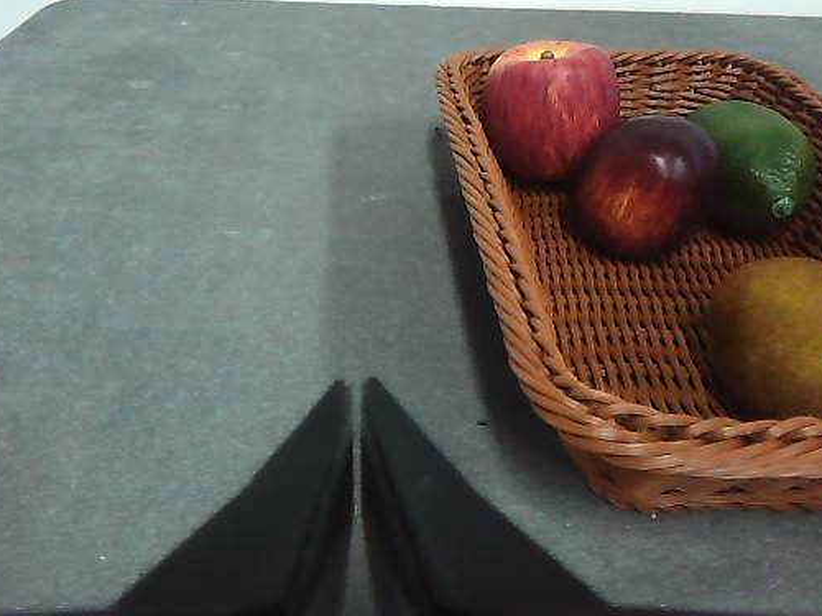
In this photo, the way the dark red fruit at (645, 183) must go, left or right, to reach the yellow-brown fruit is right.
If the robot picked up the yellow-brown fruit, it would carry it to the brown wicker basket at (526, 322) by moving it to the left in the frame.
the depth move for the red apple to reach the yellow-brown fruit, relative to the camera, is closer
